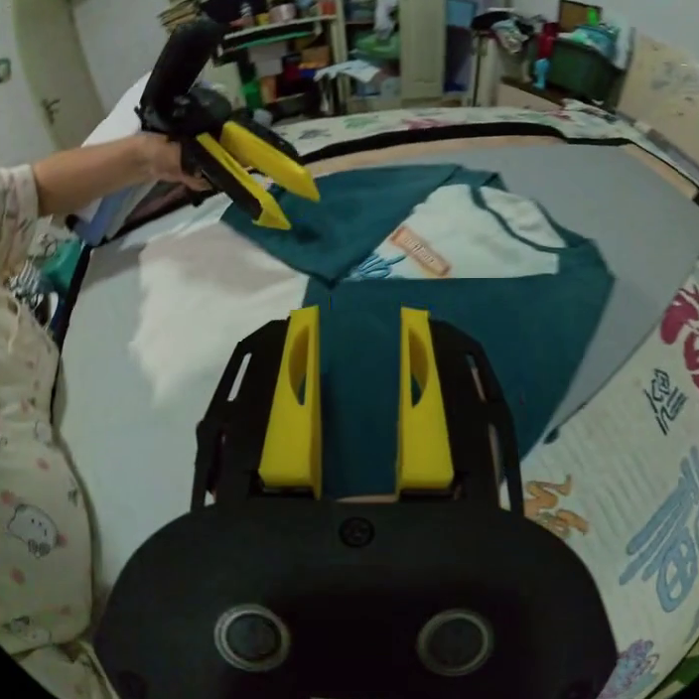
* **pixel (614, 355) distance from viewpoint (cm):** 34
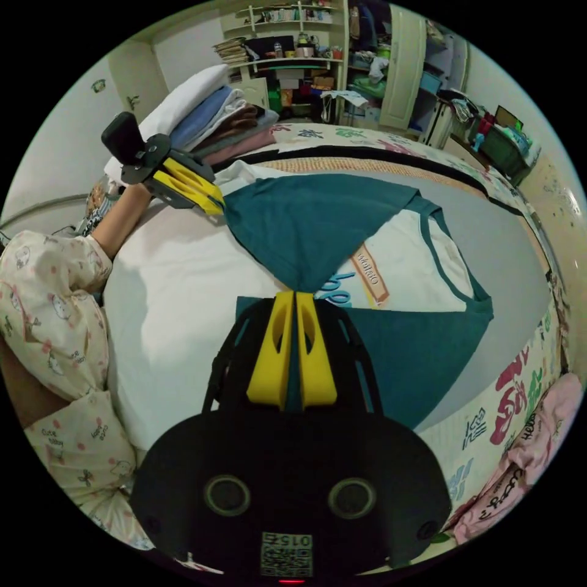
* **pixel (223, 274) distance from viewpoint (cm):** 37
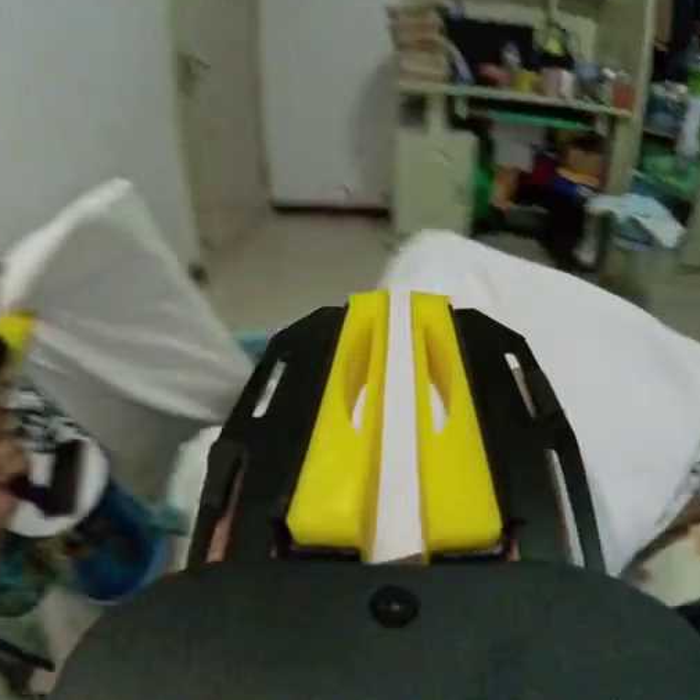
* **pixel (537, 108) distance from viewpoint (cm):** 293
